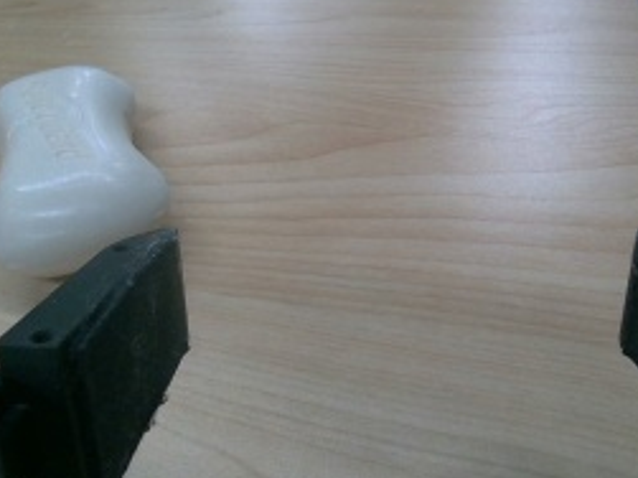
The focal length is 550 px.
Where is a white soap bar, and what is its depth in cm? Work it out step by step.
Pixel: (82, 194)
Endpoints: (1, 171), (158, 171)
Size in pixels = 158 - 1 = 157 px
Real size ≈ 4.3 cm
Depth = focal length × real size / size in pixels = 550 × 4.3 / 157 = 15.1 cm
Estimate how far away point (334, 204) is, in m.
0.18
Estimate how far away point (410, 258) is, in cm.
16.3
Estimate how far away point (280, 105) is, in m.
0.23
